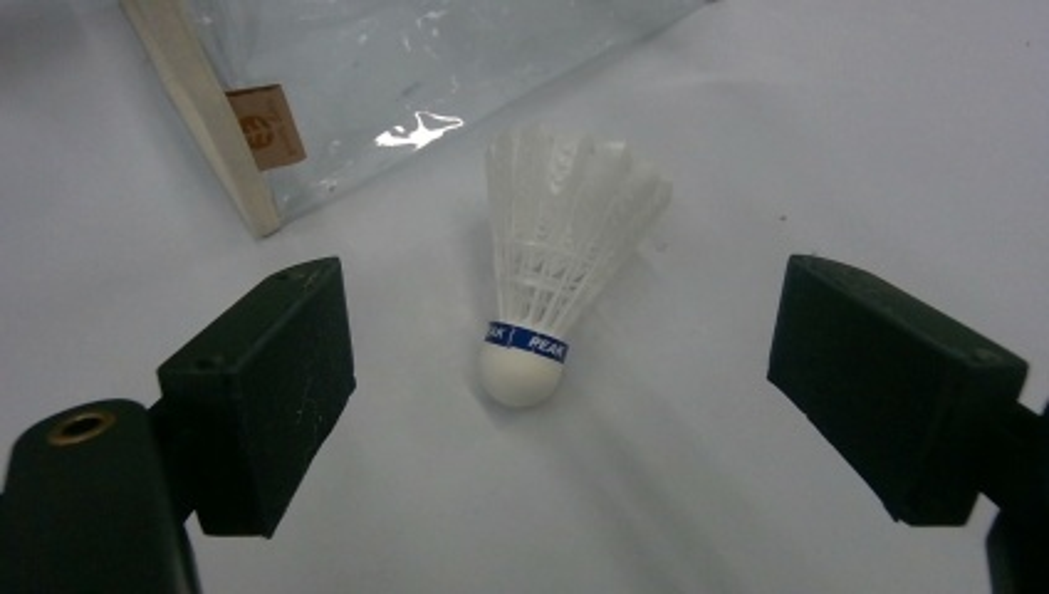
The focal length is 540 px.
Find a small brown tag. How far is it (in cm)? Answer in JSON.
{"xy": [261, 105], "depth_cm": 17.7}
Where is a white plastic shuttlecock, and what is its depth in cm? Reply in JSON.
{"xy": [577, 196], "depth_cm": 15.5}
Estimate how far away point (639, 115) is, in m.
0.232
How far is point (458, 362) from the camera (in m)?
0.183
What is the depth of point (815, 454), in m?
0.161
